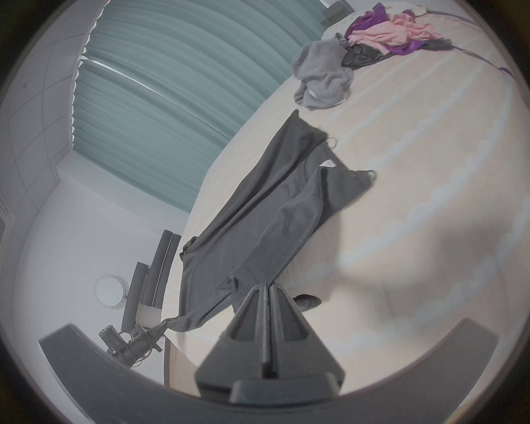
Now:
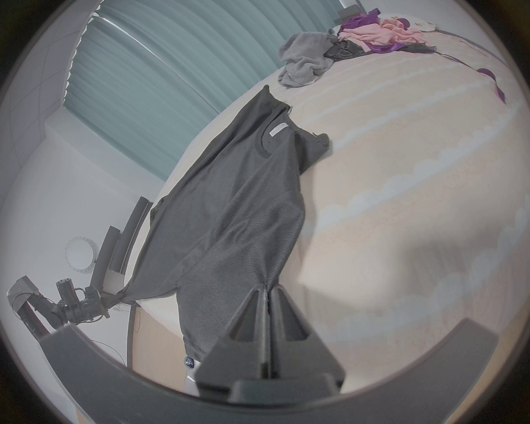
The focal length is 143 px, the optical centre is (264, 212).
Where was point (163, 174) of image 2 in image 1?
[184, 205]
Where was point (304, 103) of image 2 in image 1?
[354, 132]
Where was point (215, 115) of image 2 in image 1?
[226, 142]
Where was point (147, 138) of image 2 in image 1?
[163, 173]
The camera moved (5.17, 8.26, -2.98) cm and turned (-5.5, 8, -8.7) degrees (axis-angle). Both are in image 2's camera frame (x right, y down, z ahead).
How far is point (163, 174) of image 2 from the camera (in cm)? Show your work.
In image 1: (184, 205)
Lens distortion: too large to triangulate
Depth ≈ 210.3 cm
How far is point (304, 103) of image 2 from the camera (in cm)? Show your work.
In image 1: (354, 132)
Lens distortion: too large to triangulate
Depth ≈ 21.6 cm
